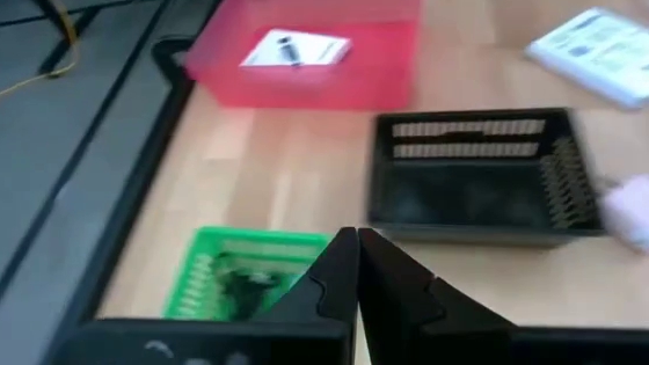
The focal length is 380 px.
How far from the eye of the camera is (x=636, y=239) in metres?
0.269

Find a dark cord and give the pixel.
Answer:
(240, 286)

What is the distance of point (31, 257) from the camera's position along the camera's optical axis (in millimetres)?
1462

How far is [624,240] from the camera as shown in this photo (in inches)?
11.16

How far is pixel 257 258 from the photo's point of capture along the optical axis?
30.1 centimetres

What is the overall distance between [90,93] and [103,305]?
7.119ft

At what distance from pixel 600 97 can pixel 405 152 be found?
0.197 m

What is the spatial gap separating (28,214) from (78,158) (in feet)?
1.090

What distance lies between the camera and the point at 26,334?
1263 millimetres

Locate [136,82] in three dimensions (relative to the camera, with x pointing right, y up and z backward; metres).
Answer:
(-1.058, 0.559, -2.054)

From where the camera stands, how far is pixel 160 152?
430mm

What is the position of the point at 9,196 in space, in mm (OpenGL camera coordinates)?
(-1488, -66, -1701)

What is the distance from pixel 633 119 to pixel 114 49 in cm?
267.1

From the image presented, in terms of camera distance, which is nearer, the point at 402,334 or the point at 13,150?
the point at 402,334

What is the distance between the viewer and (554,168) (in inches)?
12.05

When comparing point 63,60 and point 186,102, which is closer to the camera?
point 186,102

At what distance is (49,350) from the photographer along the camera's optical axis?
0.298 metres

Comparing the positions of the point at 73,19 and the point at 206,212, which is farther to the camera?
the point at 73,19
